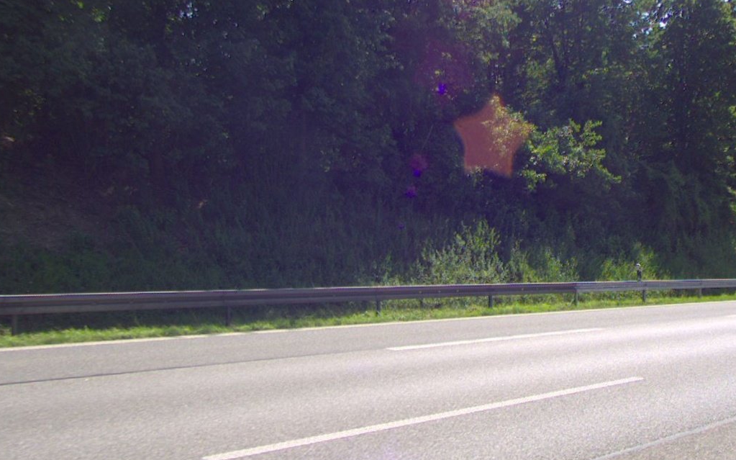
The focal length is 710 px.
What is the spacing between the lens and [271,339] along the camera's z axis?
12348 millimetres

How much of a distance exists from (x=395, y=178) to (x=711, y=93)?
26.3 meters

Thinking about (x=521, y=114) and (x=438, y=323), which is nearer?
(x=438, y=323)

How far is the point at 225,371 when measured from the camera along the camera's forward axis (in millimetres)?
8805

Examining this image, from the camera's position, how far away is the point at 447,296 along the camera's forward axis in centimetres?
2208

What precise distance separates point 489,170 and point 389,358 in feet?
75.2

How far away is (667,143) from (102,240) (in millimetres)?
35458

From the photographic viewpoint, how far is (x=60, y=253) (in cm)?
1682

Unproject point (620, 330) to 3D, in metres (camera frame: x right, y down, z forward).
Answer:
(5.10, 1.95, 14.22)

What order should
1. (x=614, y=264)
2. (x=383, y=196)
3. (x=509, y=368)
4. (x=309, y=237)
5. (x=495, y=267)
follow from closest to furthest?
(x=509, y=368)
(x=309, y=237)
(x=495, y=267)
(x=383, y=196)
(x=614, y=264)

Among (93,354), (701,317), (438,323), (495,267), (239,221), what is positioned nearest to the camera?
(93,354)

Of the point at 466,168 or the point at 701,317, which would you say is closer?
the point at 701,317

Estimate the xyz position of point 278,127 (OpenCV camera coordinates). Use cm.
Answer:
(-295, -325, 2385)

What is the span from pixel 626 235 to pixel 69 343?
26927mm

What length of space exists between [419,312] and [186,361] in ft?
28.9

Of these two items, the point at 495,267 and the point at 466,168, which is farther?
the point at 466,168

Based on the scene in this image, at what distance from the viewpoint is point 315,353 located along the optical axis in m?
10.5

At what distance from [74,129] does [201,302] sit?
9.09m

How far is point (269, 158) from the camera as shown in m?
24.1

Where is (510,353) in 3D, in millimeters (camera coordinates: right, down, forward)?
(2159, 1802, 10682)

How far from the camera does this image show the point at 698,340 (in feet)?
41.6

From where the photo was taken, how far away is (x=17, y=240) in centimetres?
1682

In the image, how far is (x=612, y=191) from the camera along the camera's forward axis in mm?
33979
